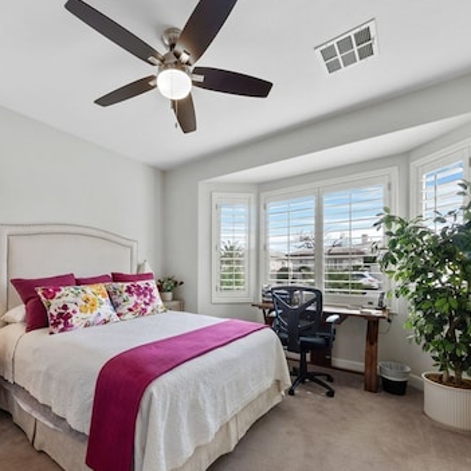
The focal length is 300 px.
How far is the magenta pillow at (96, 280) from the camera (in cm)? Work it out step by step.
Edge pixels: (75, 282), (112, 278)
Actual span: about 38.6 cm
Apparent span = sqrt((112 - 75)^2 + (282 - 278)^2) = 37 px
Depth = focal length * actual span / apparent span = 300 * 38.6 / 37 = 313.0 cm
